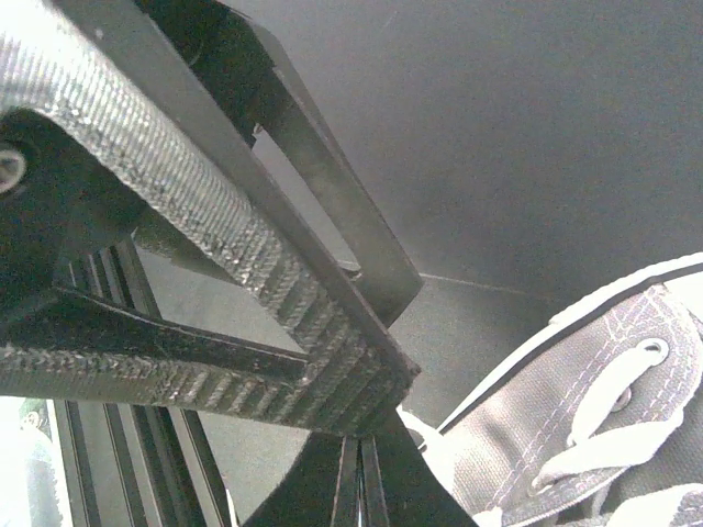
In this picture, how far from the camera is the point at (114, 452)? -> The camera is 24.2 cm from the point at (114, 452).
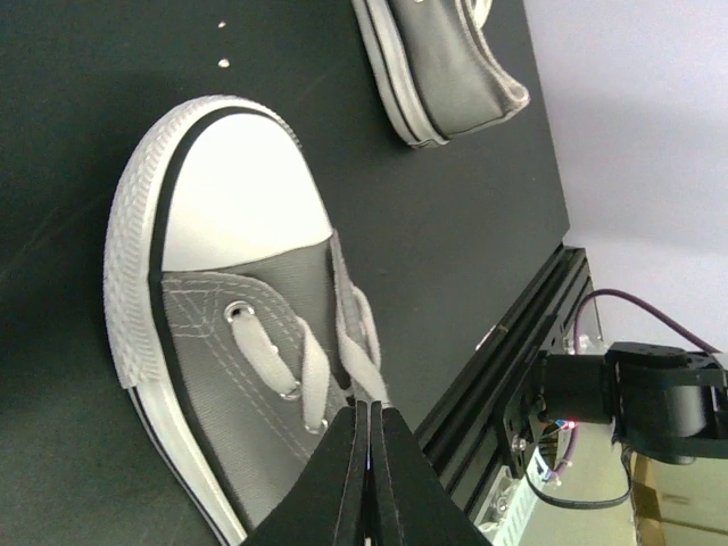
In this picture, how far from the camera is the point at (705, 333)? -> The camera is 60.5 cm from the point at (705, 333).
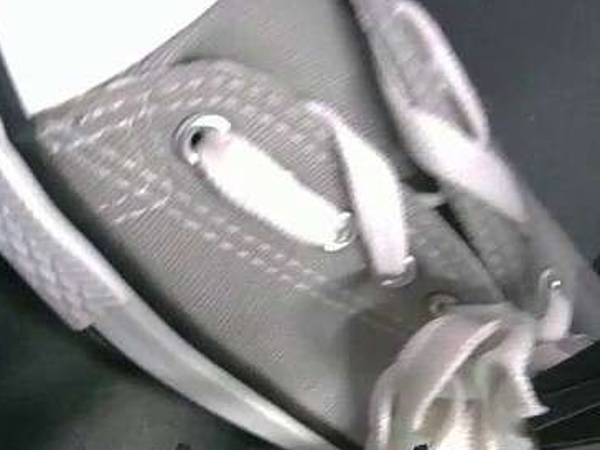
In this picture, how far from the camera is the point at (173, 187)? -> The camera is 10.4 cm from the point at (173, 187).
